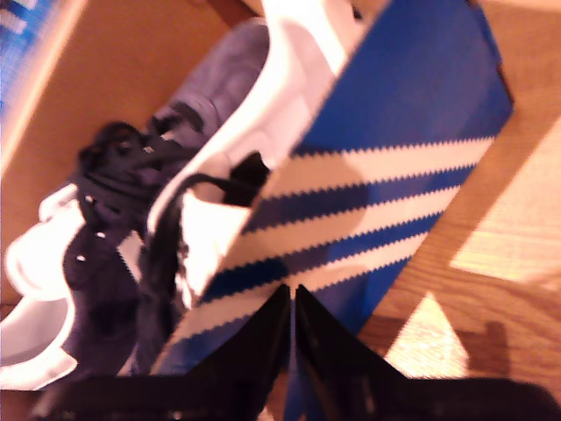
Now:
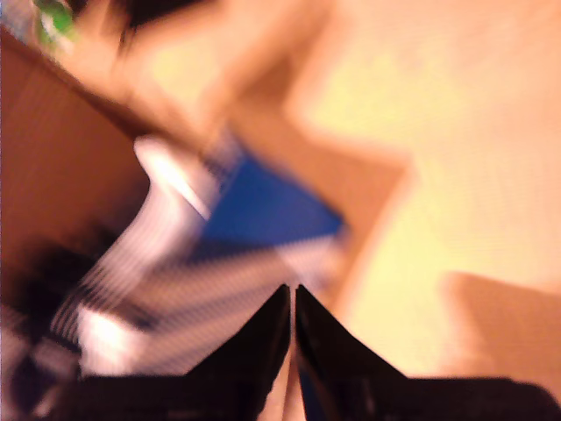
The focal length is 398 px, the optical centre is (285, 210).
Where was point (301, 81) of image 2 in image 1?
out of view
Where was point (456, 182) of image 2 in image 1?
out of view
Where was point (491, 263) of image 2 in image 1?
out of view
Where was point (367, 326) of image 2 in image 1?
[502, 213]
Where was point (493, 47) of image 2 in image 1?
out of view
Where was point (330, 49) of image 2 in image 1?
out of view
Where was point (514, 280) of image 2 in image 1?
out of view
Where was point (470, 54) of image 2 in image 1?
out of view
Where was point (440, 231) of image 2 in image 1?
out of view
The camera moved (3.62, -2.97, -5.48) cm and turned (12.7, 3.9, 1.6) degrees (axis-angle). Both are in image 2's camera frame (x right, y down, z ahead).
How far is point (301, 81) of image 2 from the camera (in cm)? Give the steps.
Match in image 1: out of view, so can't triangulate
Depth ≈ 33.5 cm
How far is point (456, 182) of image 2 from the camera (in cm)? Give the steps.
Match in image 1: out of view, so can't triangulate
Depth ≈ 23.3 cm
